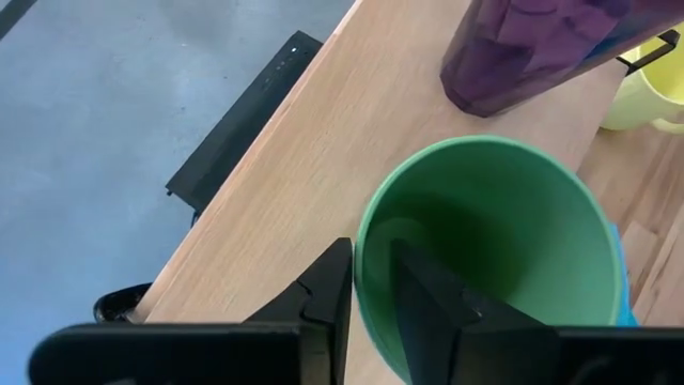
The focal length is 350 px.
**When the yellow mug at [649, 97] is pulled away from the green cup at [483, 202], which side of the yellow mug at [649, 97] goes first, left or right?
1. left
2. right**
2

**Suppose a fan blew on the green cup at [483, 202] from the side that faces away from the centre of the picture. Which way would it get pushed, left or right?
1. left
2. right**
1

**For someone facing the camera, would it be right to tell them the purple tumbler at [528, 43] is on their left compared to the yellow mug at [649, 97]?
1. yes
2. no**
2

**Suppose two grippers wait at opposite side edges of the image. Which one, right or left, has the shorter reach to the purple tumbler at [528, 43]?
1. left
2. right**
2

